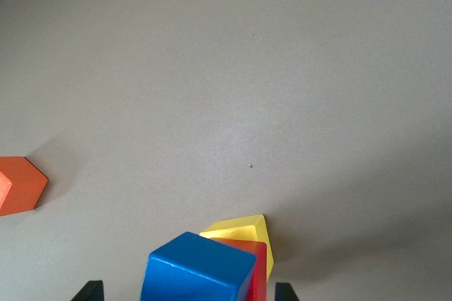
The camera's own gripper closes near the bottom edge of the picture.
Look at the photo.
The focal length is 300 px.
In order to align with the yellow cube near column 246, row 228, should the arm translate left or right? Right.
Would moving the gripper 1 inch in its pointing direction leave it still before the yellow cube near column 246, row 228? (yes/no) Yes.
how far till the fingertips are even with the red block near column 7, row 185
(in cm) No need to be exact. 16 centimetres.
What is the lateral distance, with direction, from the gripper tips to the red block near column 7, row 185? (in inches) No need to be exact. Left by 8 inches.
